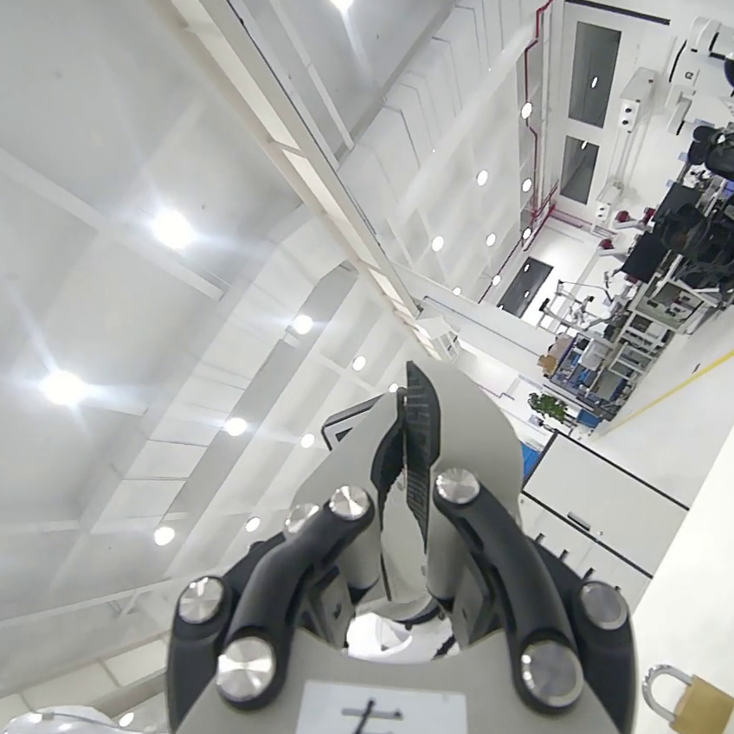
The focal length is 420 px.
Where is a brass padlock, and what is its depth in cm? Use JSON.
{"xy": [703, 712], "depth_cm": 29.6}
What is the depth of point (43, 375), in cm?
244.2
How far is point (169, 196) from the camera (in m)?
2.515
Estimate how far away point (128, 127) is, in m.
2.159
